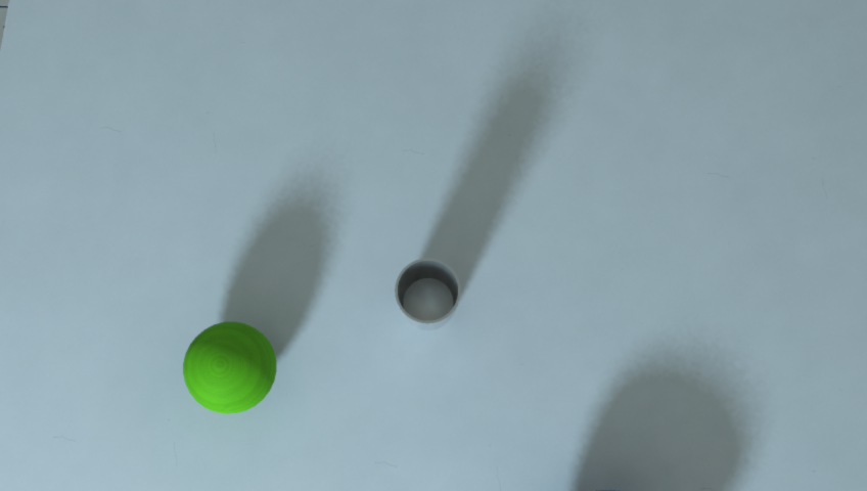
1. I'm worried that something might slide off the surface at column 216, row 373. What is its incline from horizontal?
11°
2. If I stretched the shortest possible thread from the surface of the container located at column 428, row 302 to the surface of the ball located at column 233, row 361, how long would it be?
83 millimeters
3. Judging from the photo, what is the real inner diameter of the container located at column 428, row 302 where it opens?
36 millimeters
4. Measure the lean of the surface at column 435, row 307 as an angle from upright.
90°
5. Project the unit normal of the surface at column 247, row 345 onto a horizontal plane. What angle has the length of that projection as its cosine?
46°
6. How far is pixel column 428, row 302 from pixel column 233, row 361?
131 millimeters
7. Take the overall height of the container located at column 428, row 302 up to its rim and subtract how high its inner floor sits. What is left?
61 millimeters
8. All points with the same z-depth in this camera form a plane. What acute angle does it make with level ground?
11°
